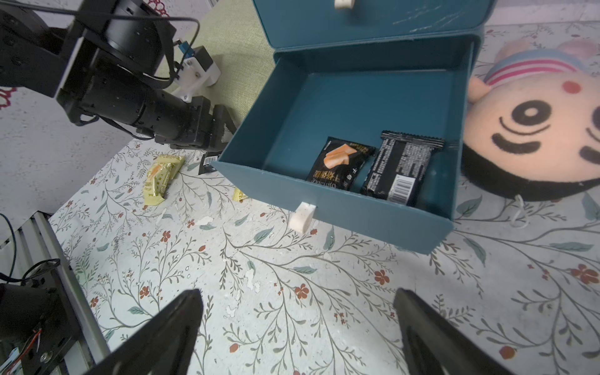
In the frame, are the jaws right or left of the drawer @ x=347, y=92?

Left.

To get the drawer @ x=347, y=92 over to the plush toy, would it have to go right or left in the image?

Right.

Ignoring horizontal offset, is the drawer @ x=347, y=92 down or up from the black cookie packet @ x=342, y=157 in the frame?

Up.

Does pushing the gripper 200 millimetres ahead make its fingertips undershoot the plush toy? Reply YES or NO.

NO.

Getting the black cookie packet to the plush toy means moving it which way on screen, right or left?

Right.

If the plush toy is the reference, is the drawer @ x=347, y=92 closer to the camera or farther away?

Farther.

